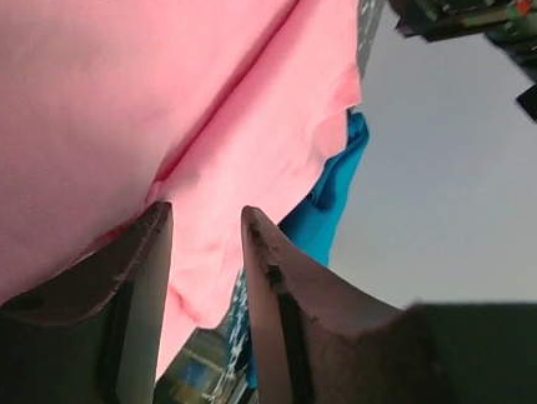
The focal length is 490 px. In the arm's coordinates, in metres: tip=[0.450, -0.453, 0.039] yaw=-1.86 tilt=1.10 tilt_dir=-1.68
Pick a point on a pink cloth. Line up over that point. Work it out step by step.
Pink cloth: at (64, 35)
Going straight down, the gripper lands at: (159, 194)
Error right in the picture ~ -0.025 m
Error up in the picture ~ 0.067 m
Picture right, in the arm's axes = (cos(yaw), sin(yaw)) = (cos(-1.86), sin(-1.86)) = (-0.285, -0.958)
Picture up, in the arm's axes = (-sin(yaw), cos(yaw)) = (0.958, -0.285)
Move = error right * picture right + error up * picture up = -0.025 * (-0.285, -0.958) + 0.067 * (0.958, -0.285) = (0.071, 0.005) m
New position = tip + move = (0.450, -0.453) + (0.071, 0.005) = (0.521, -0.448) m
Length of the move = sqrt(0.071**2 + 0.005**2) = 0.071 m
Already lined up (within 0.02 m)? 0.071 >= 0.02, so no
